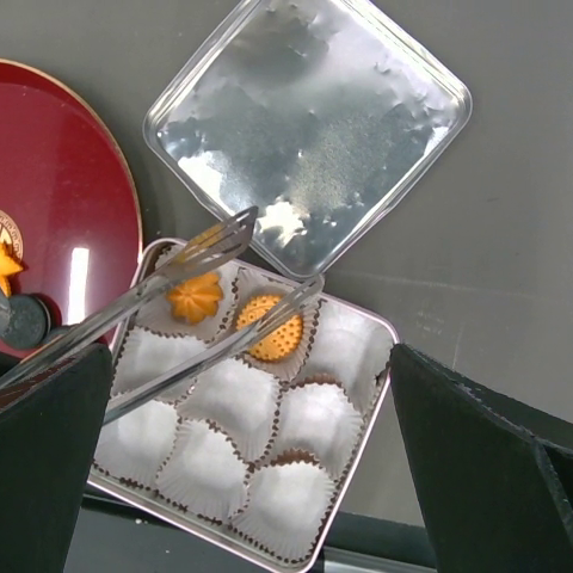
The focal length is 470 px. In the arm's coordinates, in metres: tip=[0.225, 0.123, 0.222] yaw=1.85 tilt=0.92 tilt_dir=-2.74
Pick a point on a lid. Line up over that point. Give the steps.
Lid: pixel (310, 112)
Going straight down, the gripper lands at: (295, 329)
Gap right in the image ≈ 0.011 m
Gap up in the image ≈ 0.161 m
Image right, in the arm's axes = (cos(yaw), sin(yaw)) = (cos(1.85), sin(1.85)) = (-0.276, 0.961)
Image up, in the arm's axes = (-sin(yaw), cos(yaw)) = (-0.961, -0.276)
Move = gap right * image right + gap up * image up = 0.011 * (-0.276, 0.961) + 0.161 * (-0.961, -0.276) = (-0.158, -0.034) m
New position = tip + move = (0.225, 0.123) + (-0.158, -0.034) = (0.067, 0.089) m
Distance to move = sqrt((-0.158)^2 + (-0.034)^2) = 0.162 m
Already lined up (within 0.02 m)? 0.162 >= 0.02, so no
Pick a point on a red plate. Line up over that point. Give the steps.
Red plate: pixel (24, 164)
Going straight down, the gripper lands at: (295, 329)
Gap right in the image ≈ -0.227 m
Gap up in the image ≈ 0.134 m
Image right, in the arm's axes = (cos(yaw), sin(yaw)) = (cos(1.85), sin(1.85)) = (-0.276, 0.961)
Image up, in the arm's axes = (-sin(yaw), cos(yaw)) = (-0.961, -0.276)
Move = gap right * image right + gap up * image up = -0.227 * (-0.276, 0.961) + 0.134 * (-0.961, -0.276) = (-0.066, -0.255) m
New position = tip + move = (0.225, 0.123) + (-0.066, -0.255) = (0.159, -0.132) m
Distance to move = sqrt((-0.066)^2 + (-0.255)^2) = 0.263 m
Already lined up (within 0.02 m)? 0.263 >= 0.02, so no
